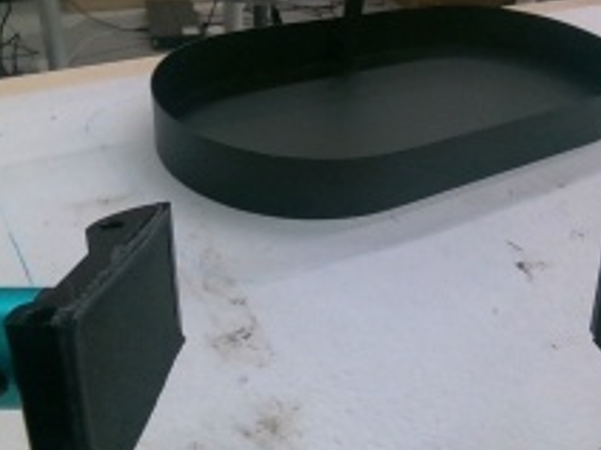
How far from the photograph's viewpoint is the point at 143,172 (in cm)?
29.3

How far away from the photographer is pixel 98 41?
216.0 centimetres

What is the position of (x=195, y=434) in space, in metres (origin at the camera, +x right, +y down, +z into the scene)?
(-0.030, 0.060, 0.178)

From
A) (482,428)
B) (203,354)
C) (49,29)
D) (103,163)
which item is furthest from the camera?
(49,29)

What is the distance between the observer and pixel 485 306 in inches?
8.91

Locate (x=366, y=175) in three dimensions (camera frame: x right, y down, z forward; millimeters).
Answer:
(28, -21, 258)

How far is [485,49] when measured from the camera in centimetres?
44.0

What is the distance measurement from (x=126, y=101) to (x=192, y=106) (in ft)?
0.13

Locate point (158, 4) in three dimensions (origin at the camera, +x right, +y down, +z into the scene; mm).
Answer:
(-528, -824, 2351)

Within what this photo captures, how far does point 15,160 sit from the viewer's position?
298 mm

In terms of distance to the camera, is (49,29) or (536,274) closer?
(536,274)

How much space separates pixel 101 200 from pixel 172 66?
95 millimetres

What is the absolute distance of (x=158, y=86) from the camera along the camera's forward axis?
313mm

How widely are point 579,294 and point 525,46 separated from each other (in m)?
0.25

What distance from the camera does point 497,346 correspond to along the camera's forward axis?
211 millimetres

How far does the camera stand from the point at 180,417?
18.3 cm

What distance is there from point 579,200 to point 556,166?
3.2 cm

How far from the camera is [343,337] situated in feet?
0.69

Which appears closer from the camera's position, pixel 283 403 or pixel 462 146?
pixel 283 403

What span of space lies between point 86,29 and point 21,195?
217.3 centimetres

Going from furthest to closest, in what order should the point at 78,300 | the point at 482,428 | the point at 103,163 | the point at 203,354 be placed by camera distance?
the point at 103,163, the point at 203,354, the point at 482,428, the point at 78,300

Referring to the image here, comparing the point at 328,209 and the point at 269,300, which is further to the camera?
the point at 328,209

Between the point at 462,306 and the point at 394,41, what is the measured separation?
0.25 metres
